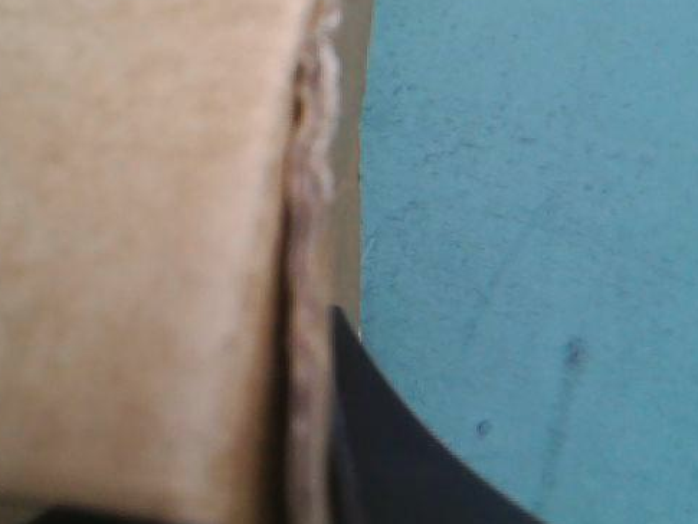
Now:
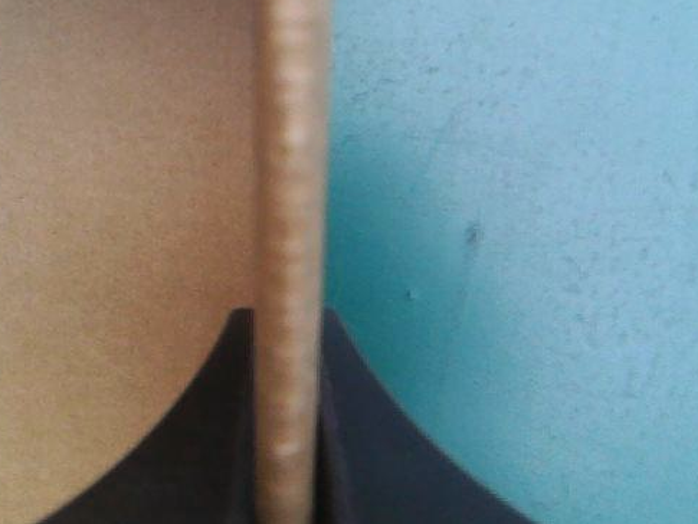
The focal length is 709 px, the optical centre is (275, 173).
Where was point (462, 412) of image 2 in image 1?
out of view
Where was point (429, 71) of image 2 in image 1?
[523, 142]
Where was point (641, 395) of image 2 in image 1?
out of view
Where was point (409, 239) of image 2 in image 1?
[485, 347]
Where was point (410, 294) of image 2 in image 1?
[483, 425]
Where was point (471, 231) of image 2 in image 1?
[572, 347]
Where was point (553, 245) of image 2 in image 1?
[687, 383]
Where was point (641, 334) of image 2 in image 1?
out of view
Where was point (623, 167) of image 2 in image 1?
out of view
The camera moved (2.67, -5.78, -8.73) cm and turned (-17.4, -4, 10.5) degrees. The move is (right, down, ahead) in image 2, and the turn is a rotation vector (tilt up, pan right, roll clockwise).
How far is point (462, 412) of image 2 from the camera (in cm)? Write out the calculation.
Same point in image 1: out of view, so can't triangulate
Depth by eye ≈ 30.2 cm
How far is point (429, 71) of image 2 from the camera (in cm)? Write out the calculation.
Same point in image 1: (523, 142)
Lens distortion: small
With the camera's turn undone = (523, 142) rotated by (17.4, 4, -10.5) degrees = (569, -143)
Shift in y = -143 − 71 = -214 px
Pixels from centre = -143 − 173 = -316 px
Depth = (focal length × move down − pixels from centre × move ahead) / shift = (709 × (-5.78) − (-316) × (-8.73)) / (-214) = (-4098.02 − 2758.68) / (-214) = -6856.7 / (-214) = 32.0 cm
